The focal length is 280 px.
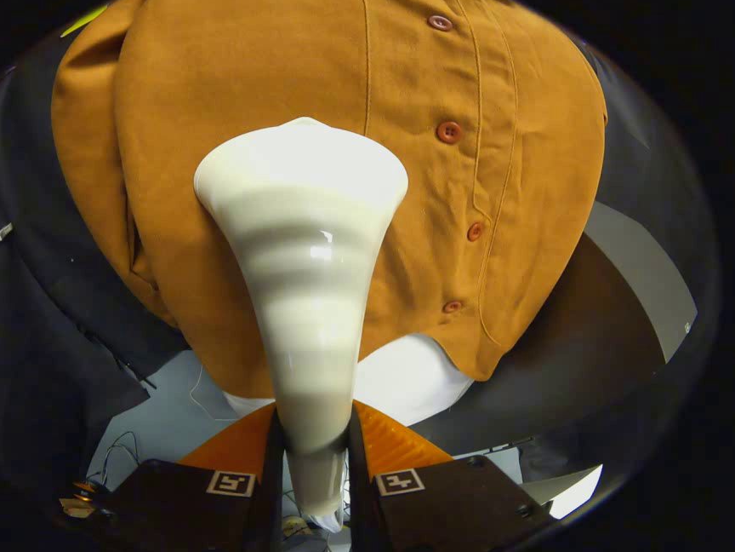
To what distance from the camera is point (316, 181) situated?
0.112 meters

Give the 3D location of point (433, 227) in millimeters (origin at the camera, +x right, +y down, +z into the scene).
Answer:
(44, -36, 177)

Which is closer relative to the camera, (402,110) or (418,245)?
(402,110)

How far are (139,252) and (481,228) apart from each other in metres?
0.246

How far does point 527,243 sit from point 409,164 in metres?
0.133

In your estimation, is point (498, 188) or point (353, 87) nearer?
point (353, 87)

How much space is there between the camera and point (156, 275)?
0.138 metres

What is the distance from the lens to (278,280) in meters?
0.111

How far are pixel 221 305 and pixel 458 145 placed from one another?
18.7 centimetres

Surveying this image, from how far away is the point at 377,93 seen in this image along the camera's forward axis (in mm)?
117

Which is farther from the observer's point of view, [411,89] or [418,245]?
[418,245]

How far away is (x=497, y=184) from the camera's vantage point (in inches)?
6.58

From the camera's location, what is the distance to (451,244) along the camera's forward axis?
0.618 feet

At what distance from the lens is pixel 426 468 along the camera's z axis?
2.70 inches

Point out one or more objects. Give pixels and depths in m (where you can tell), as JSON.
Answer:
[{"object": "white form", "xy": [413, 379]}, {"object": "mustard-orange button shirt", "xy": [243, 97], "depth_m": 0.098}, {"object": "dark garment", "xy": [22, 310]}, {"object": "white garment steamer", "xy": [305, 267], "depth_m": 0.113}]

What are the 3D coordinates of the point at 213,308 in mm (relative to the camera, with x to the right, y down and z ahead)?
(-98, 24, 158)

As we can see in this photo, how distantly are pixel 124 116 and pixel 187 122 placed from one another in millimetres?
41

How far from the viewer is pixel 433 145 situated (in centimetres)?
14.3
